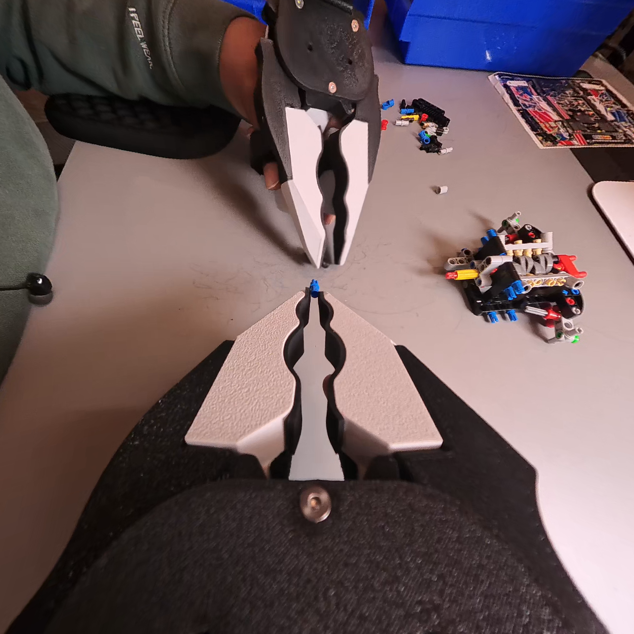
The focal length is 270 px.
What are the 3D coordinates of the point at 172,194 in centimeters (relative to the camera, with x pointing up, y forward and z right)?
(11.3, 24.6, -13.4)

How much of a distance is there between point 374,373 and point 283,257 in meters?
0.17

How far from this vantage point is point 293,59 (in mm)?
156

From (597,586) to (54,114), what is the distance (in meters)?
0.54

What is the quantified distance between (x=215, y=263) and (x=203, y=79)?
162mm

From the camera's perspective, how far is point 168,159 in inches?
10.46

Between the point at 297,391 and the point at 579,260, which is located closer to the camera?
the point at 297,391

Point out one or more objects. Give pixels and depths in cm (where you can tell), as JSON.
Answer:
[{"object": "blue pin", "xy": [314, 285]}, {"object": "instruction booklet", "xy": [566, 109], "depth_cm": 36.9}, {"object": "grey bush", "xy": [440, 189], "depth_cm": 26.9}, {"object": "part-built lego model", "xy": [514, 281], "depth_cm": 18.6}]

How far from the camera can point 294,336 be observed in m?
0.10

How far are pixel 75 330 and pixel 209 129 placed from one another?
0.22 m

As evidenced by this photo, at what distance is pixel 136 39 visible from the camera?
0.721ft

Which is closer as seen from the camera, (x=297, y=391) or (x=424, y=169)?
(x=297, y=391)

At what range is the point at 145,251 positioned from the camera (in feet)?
0.71

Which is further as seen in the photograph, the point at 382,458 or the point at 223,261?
the point at 223,261

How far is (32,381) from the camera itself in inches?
6.66

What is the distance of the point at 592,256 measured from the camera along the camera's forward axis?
0.835 ft

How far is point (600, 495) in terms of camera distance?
0.549 feet

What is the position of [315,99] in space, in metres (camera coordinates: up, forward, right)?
(0.143, 0.174, -0.001)
